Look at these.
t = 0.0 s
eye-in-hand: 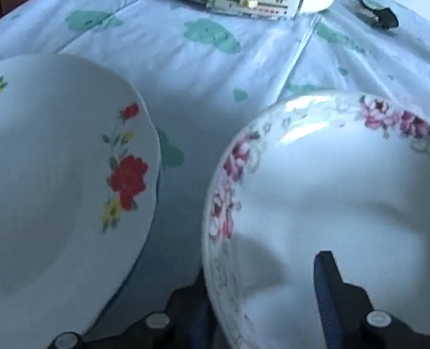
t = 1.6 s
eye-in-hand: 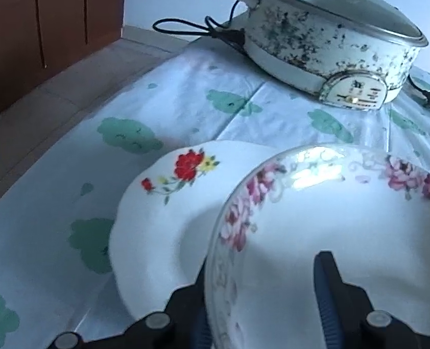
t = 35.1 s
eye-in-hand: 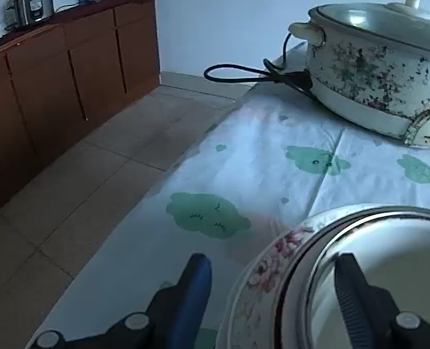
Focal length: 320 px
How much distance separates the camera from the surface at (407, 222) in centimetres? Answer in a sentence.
That's 11.9 centimetres.
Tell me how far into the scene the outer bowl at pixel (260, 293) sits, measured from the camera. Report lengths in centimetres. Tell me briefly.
Approximately 15.5 centimetres.
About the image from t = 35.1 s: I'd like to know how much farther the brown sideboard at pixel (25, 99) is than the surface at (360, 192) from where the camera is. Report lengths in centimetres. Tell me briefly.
Just about 117.3 centimetres.
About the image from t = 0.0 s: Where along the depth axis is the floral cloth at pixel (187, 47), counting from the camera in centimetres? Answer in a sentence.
The depth is 24.9 centimetres.
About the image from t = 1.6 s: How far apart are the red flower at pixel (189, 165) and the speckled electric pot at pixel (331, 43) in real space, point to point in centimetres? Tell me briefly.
Close to 23.3 centimetres.
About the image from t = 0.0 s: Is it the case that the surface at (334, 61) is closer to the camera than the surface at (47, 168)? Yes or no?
No.
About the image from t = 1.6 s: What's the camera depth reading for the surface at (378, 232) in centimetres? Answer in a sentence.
The depth is 15.5 centimetres.
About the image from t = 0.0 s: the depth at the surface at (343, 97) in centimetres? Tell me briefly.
16.3 centimetres.
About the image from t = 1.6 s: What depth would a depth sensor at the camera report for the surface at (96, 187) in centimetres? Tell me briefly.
About 25.1 centimetres from the camera.
